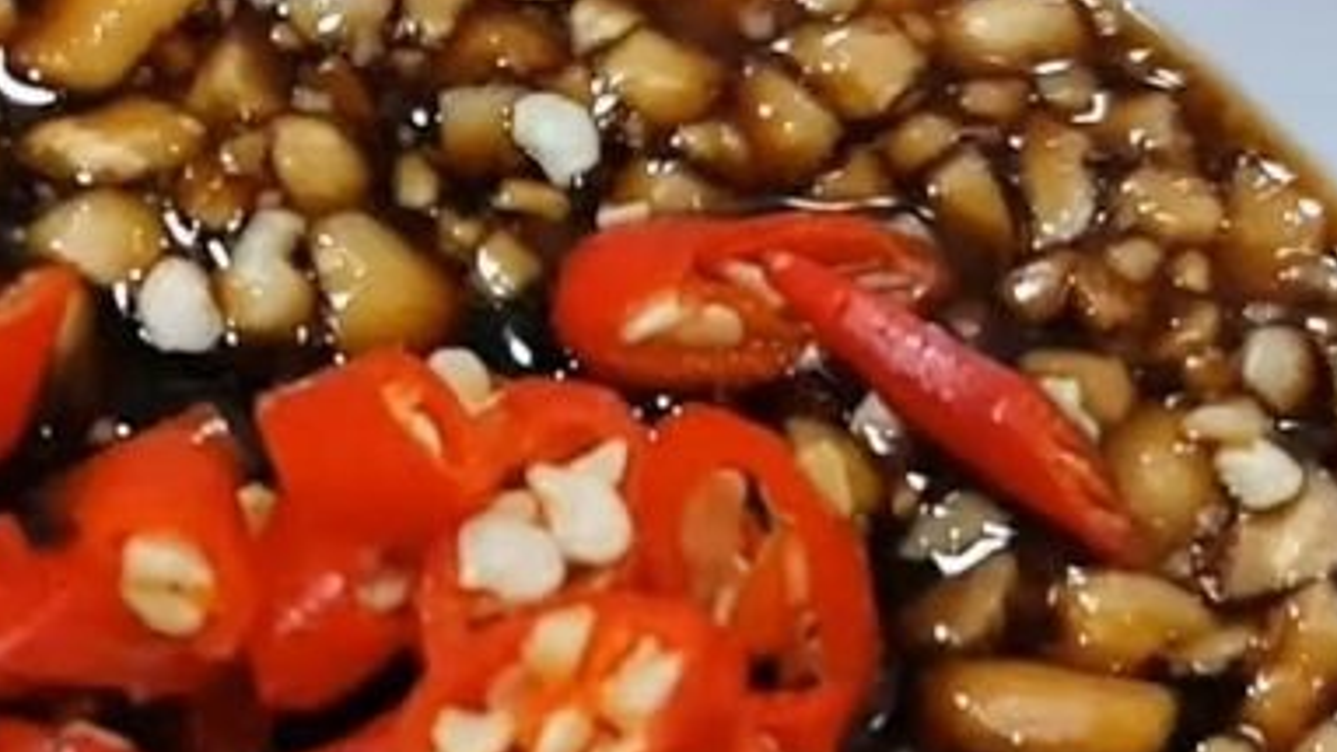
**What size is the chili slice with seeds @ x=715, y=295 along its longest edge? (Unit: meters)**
0.020 m

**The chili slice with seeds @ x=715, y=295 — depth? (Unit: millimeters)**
324 mm

